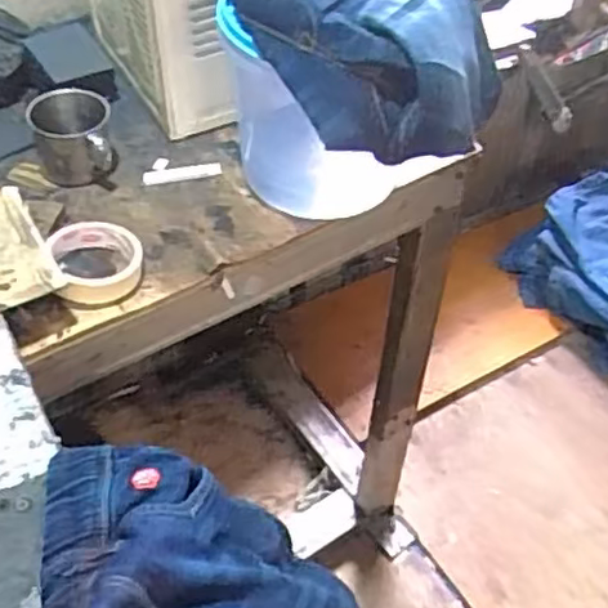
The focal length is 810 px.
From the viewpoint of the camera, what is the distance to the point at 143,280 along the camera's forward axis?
0.760 metres

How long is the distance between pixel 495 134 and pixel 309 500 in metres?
1.060

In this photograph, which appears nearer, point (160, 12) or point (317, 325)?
point (160, 12)

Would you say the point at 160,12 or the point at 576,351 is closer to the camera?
the point at 160,12

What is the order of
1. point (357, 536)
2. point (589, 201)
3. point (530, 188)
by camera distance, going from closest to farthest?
point (357, 536)
point (589, 201)
point (530, 188)

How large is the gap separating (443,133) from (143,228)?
0.328 meters

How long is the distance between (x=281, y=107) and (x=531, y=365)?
1090mm

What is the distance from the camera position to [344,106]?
0.649 meters

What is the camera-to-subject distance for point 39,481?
0.566 m

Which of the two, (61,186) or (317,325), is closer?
(61,186)

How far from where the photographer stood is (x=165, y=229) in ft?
2.724

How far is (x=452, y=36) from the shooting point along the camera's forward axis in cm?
68.3

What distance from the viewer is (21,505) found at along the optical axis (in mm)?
555

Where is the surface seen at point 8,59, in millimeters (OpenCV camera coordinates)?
(-359, -296, 949)

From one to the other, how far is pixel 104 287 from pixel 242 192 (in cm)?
20.3

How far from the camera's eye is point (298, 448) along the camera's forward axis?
5.343 ft

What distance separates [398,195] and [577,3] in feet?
4.454

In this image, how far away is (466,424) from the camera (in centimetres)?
170.2

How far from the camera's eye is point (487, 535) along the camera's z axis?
156.8 cm

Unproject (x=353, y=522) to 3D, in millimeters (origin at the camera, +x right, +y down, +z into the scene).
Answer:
(88, 393, 1502)

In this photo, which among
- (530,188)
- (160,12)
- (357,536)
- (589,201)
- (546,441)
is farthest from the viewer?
(530,188)

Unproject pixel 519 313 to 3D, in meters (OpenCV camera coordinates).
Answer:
(0.490, 0.020, 1.870)

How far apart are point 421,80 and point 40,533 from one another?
0.439 metres
